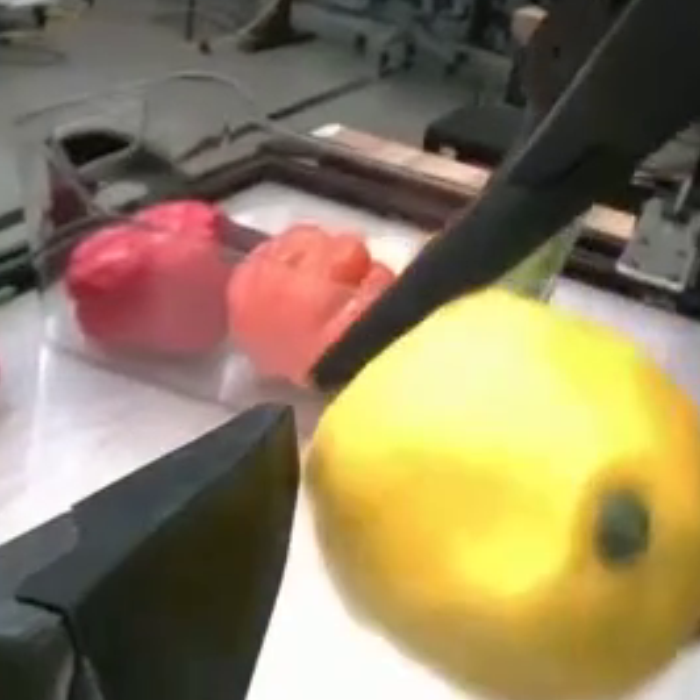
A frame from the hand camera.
Question: If the gripper is at the image centre, which way, right or left, must it move in the image to get away from the lemon?
Answer: left

Question: Scanning sideways across the image, starting from which edge, right or left, would the lemon turn up later?
Answer: left

